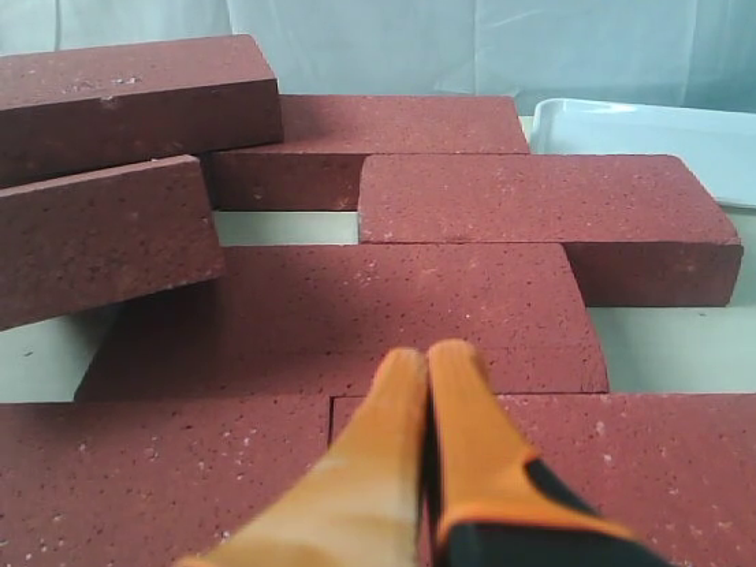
**Question:** Along the gripper's forward direction, how far do the fingertips have left to the brick at <648, 241>?
**Answer:** 27.3 centimetres

**Question:** Is the brick at <648, 241> right of the gripper or left of it?
**Answer:** right

